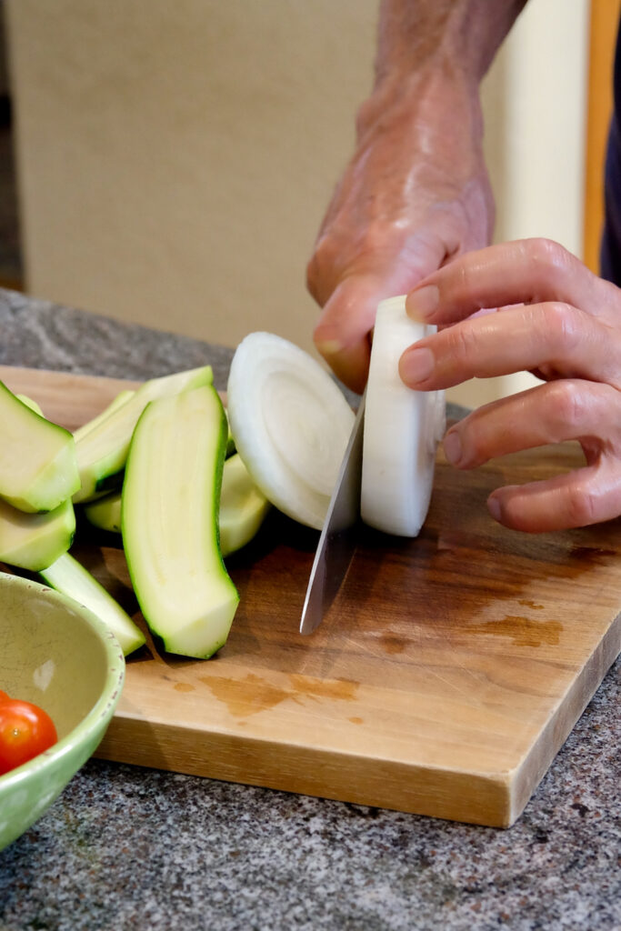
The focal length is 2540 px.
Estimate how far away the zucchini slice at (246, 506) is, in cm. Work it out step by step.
Edge pixels: (237, 453), (227, 556)
Actual size ≈ 3.8 cm
Apparent size = √((237 − 227)² + (556 − 453)²) = 103 px
Distance = focal length × actual size ÷ apparent size = 2540 × 3.8 ÷ 103 = 93.7 cm
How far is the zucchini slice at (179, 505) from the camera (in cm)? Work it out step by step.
Edge pixels: (172, 395), (189, 658)
Actual size ≈ 9.3 cm
Apparent size = √((189 − 172)² + (658 − 395)²) = 264 px
Distance = focal length × actual size ÷ apparent size = 2540 × 9.3 ÷ 264 = 89.5 cm
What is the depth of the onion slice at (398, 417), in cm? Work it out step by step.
Edge pixels: (404, 296), (390, 535)
Actual size ≈ 8.5 cm
Apparent size = √((404 − 390)² + (535 − 296)²) = 239 px
Distance = focal length × actual size ÷ apparent size = 2540 × 8.5 ÷ 239 = 90.3 cm
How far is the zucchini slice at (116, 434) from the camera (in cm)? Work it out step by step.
Edge pixels: (73, 499), (208, 366)
Actual size ≈ 7.2 cm
Apparent size = √((208 − 73)² + (499 − 366)²) = 190 px
Distance = focal length × actual size ÷ apparent size = 2540 × 7.2 ÷ 190 = 96.3 cm
